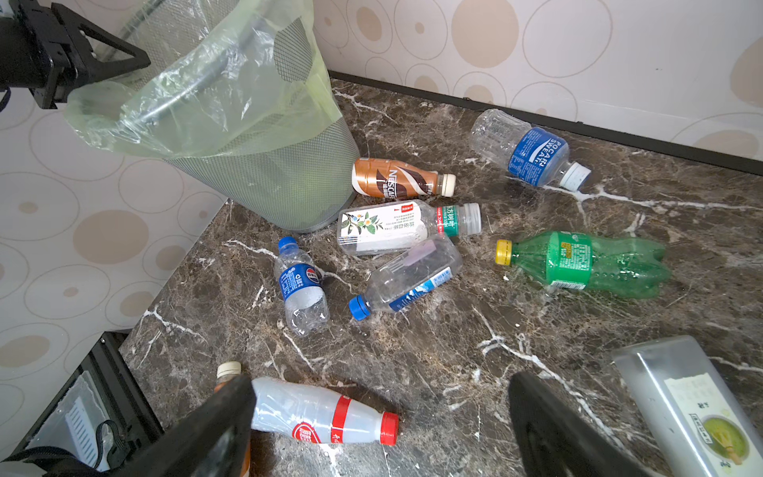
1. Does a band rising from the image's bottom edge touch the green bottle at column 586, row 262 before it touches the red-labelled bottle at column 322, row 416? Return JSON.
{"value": "no"}
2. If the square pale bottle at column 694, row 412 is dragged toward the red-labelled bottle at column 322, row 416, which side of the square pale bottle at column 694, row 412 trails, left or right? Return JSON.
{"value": "right"}
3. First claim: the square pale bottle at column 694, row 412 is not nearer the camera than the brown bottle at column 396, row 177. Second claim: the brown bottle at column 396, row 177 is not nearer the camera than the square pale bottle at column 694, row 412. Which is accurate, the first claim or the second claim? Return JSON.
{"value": "the second claim"}
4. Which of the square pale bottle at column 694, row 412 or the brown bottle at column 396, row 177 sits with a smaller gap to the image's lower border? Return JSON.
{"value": "the square pale bottle"}
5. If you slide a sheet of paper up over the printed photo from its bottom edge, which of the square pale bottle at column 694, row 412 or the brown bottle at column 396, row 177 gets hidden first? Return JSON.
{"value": "the square pale bottle"}
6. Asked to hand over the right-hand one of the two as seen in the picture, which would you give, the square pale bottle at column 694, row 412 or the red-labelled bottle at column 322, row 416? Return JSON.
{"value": "the square pale bottle"}
